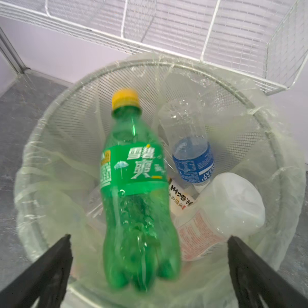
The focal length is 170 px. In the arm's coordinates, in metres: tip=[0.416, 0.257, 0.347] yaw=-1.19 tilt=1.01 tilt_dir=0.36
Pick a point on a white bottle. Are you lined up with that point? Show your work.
White bottle: pixel (227, 211)
Spot straight below the gripper: (146, 259)
Offset right in the image ≈ 0.068 m
Offset up in the image ≈ 0.032 m
Image right, in the arm's axes = (cos(yaw), sin(yaw)) = (cos(-1.19), sin(-1.19)) = (0.372, -0.928)
Image up, in the arm's axes = (-sin(yaw), cos(yaw)) = (0.928, 0.372)
Move = offset right · image right + offset up · image up = 0.068 · (0.372, -0.928) + 0.032 · (0.928, 0.372) = (0.055, -0.051) m
Goal = tip + move = (0.416, 0.257) + (0.055, -0.051) = (0.471, 0.206) m
Length of the move = √(0.055² + (-0.051)²) = 0.075 m
Lined up (within 0.02 m)? 0.075 ≥ 0.02, so no
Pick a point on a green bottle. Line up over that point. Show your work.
Green bottle: pixel (134, 191)
Spot straight below the gripper: (146, 259)
Offset right in the image ≈ -0.015 m
Offset up in the image ≈ 0.038 m
Image right, in the arm's axes = (cos(yaw), sin(yaw)) = (cos(-1.19), sin(-1.19)) = (0.372, -0.928)
Image up, in the arm's axes = (-sin(yaw), cos(yaw)) = (0.928, 0.372)
Move = offset right · image right + offset up · image up = -0.015 · (0.372, -0.928) + 0.038 · (0.928, 0.372) = (0.030, 0.028) m
Goal = tip + move = (0.416, 0.257) + (0.030, 0.028) = (0.446, 0.285) m
Length of the move = √(0.030² + 0.028²) = 0.041 m
Lined up before moving (within 0.02 m)? 0.041 ≥ 0.02, so no
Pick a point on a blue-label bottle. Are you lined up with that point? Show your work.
Blue-label bottle: pixel (192, 149)
Spot straight below the gripper: (146, 259)
Offset right in the image ≈ 0.063 m
Offset up in the image ≈ 0.129 m
Image right, in the arm's axes = (cos(yaw), sin(yaw)) = (cos(-1.19), sin(-1.19)) = (0.372, -0.928)
Image up, in the arm's axes = (-sin(yaw), cos(yaw)) = (0.928, 0.372)
Move = offset right · image right + offset up · image up = 0.063 · (0.372, -0.928) + 0.129 · (0.928, 0.372) = (0.143, -0.010) m
Goal = tip + move = (0.416, 0.257) + (0.143, -0.010) = (0.559, 0.247) m
Length of the move = √(0.143² + (-0.010)²) = 0.143 m
Lined up (within 0.02 m)? 0.143 ≥ 0.02, so no
